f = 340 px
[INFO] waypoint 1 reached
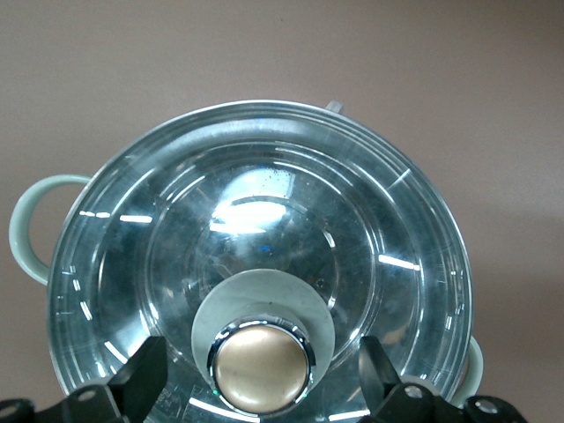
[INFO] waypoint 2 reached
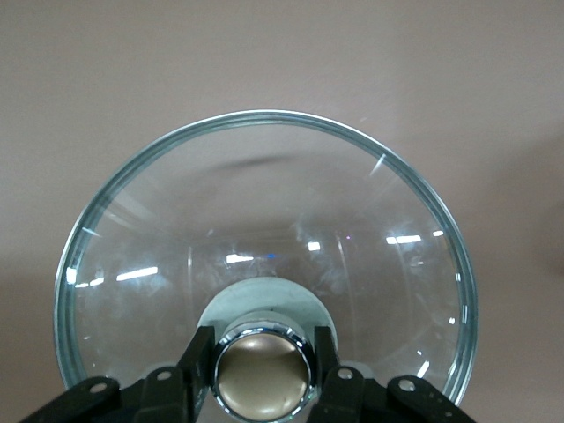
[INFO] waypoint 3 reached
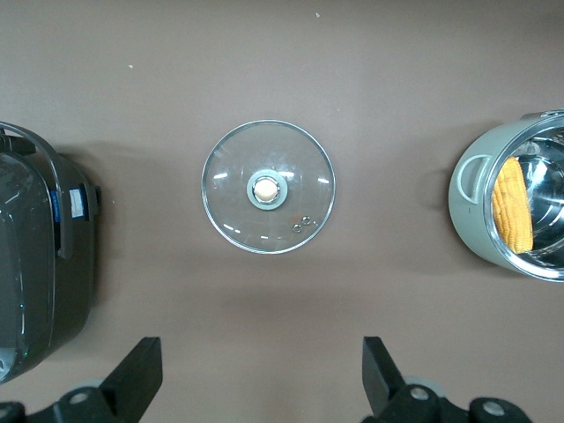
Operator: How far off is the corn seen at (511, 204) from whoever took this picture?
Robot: approx. 51.8 cm
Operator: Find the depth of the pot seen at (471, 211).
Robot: approx. 50.6 cm
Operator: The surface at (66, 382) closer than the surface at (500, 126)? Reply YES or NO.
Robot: NO
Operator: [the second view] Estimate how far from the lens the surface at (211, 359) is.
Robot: approx. 13.6 cm
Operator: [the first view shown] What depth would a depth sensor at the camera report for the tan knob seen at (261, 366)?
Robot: approx. 13.8 cm
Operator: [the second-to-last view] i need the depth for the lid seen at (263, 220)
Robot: approx. 28.9 cm
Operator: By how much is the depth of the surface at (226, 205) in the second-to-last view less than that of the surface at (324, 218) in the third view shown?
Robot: 33.1 cm
